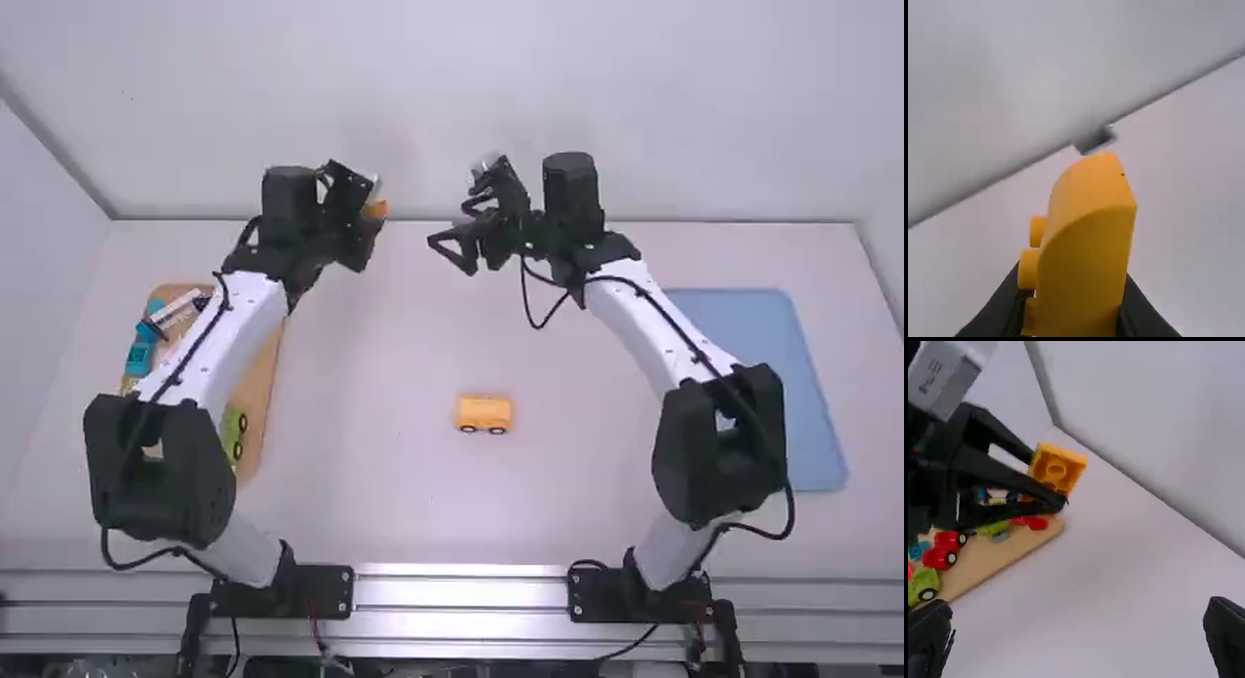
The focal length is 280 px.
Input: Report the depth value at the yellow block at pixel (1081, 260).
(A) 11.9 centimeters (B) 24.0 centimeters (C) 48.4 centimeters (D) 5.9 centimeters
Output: (D)
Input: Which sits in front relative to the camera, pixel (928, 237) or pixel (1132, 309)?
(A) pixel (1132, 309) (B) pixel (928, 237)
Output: (A)
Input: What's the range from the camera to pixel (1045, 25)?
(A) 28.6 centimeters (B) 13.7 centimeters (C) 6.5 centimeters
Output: (A)
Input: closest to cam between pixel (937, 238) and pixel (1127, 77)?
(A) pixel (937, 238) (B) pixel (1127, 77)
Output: (A)
